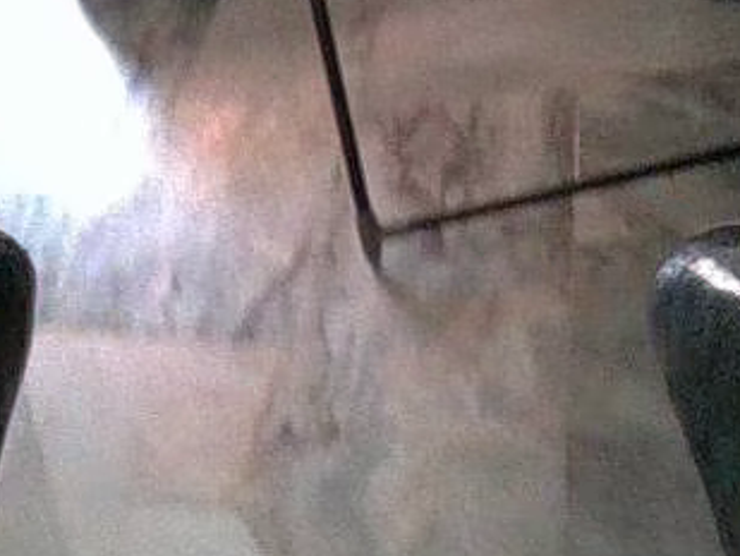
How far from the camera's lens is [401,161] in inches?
46.55

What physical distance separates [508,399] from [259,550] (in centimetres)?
26.8

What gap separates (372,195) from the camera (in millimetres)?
1148

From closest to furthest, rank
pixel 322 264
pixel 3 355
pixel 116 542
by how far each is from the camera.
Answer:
pixel 3 355
pixel 116 542
pixel 322 264

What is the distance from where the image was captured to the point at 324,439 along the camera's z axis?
92.5 centimetres

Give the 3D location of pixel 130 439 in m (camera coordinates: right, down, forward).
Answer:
(-0.237, 0.159, 0.951)

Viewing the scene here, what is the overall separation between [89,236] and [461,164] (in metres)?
0.462

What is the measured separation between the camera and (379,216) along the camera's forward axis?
111.8 centimetres

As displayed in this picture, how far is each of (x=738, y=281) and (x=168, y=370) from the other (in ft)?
3.128

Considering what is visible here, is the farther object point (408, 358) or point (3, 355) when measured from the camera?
point (408, 358)

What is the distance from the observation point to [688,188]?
3.541 ft

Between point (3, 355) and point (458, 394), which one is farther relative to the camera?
point (458, 394)

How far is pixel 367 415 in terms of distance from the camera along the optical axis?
0.938 metres

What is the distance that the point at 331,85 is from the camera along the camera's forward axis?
3.259 ft

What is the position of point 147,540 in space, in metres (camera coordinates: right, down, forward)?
(-0.201, 0.236, 0.873)

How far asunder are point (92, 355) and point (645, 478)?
0.568 m

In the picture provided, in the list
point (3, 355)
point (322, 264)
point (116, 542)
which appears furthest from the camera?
point (322, 264)

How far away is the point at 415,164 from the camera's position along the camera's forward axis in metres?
1.175

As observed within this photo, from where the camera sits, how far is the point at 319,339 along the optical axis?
101.0cm

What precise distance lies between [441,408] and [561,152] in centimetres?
38.4

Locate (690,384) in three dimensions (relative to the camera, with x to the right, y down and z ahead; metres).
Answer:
(0.031, 0.010, 0.098)

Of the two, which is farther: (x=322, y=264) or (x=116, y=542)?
(x=322, y=264)

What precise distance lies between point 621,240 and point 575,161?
0.452 feet
